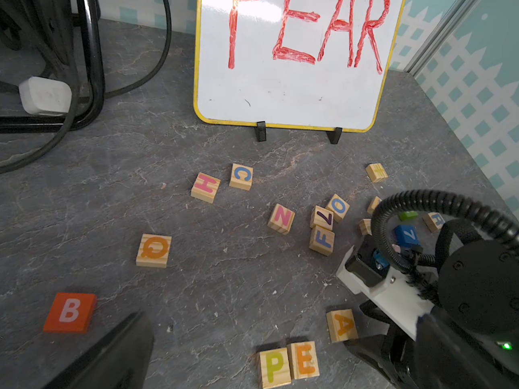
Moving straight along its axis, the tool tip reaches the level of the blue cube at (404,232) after 28.7 centimetres.
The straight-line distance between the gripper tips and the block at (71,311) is 24.3 centimetres.
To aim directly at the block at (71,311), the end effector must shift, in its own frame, down.
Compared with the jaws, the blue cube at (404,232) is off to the right.
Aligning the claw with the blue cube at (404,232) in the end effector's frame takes 20.0 centimetres to the right and 18.4 centimetres down.
